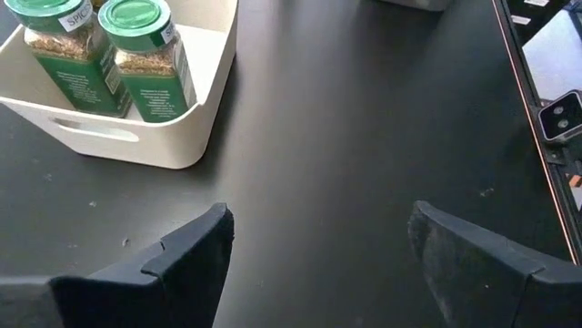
How far does the hand need to go straight ahead to be even with the green-labelled jar at [136, 23]?
0.110 m.
How far should the hand move laterally to line up with the green-labelled jar at [136, 23]?
0.111 m left.
From the end effector's own viewpoint, up or down to point at the green-labelled jar at [136, 23]?
Up.
